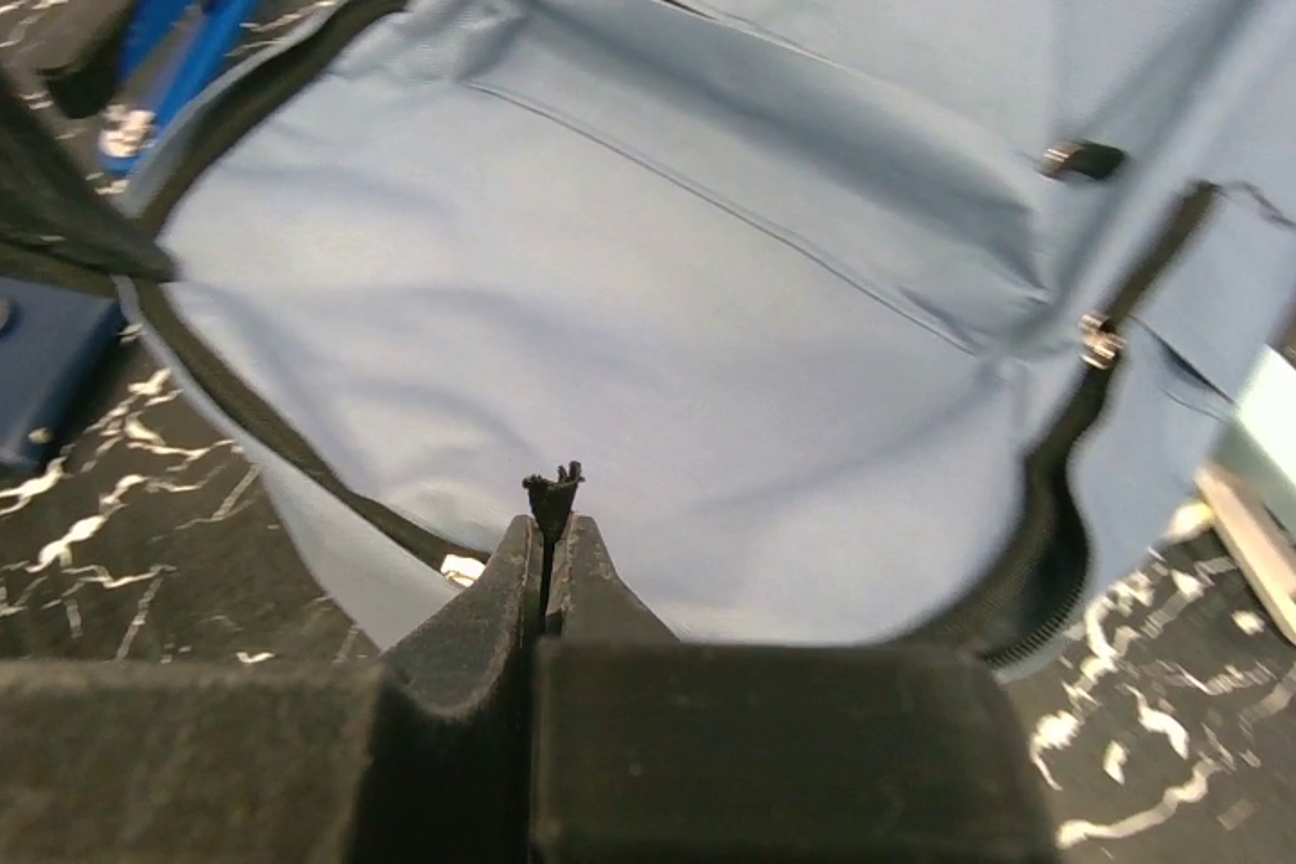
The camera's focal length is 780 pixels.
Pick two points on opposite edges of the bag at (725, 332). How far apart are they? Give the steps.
True size ~ 33.4 cm
Endpoints: (144, 332), (1275, 332)
Size in pixels = 1275 - 144 = 1131 px
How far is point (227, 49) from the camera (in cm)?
40.9
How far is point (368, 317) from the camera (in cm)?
26.2
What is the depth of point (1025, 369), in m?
0.234
